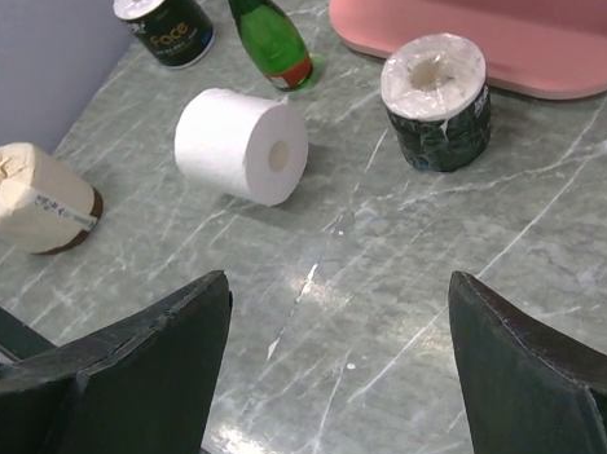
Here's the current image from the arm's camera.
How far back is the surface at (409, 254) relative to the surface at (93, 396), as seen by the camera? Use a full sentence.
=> The range offset of the surface at (409, 254) beyond the surface at (93, 396) is 43 centimetres.
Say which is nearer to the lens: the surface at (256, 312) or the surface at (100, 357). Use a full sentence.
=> Out of the surface at (256, 312) and the surface at (100, 357), closest to the camera is the surface at (100, 357).
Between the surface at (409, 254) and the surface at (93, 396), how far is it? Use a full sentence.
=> The 3D distance between the surface at (93, 396) and the surface at (409, 254) comes to 45 centimetres.
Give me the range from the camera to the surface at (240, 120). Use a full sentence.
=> Judging by eye, the surface at (240, 120) is 52 centimetres from the camera.
